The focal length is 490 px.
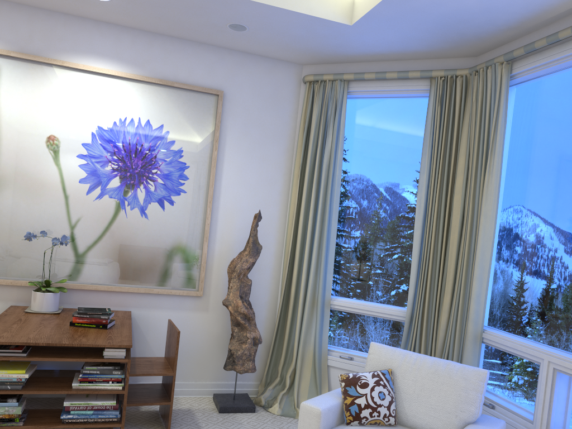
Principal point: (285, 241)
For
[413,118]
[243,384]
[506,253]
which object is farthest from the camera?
[243,384]

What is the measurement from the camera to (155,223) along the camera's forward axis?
3.42 m

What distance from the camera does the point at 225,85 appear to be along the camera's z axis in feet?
11.5

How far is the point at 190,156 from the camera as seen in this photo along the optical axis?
136 inches

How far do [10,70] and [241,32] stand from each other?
1.46m

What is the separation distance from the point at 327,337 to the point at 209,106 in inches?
72.3

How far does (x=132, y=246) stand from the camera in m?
3.38

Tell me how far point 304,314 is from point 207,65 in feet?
6.19

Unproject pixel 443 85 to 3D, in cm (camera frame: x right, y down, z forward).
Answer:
(102, -101, 320)

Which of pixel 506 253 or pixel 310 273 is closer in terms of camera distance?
pixel 506 253

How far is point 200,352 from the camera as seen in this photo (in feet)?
11.7

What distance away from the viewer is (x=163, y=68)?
338 cm

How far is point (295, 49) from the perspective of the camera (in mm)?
3376

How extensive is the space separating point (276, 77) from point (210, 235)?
1.25 m

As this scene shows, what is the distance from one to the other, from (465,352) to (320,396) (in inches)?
38.0

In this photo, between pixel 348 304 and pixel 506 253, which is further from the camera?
pixel 348 304

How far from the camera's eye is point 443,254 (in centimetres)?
318

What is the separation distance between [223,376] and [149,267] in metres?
0.97

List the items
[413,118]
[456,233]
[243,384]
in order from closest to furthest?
[456,233]
[413,118]
[243,384]

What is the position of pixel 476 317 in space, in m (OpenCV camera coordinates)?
(1.11, 0.45, 2.88)

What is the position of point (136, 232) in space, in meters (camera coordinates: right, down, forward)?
(-1.02, -0.06, 3.38)

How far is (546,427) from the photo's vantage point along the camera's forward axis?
95.4 inches

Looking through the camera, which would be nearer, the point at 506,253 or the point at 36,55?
the point at 506,253
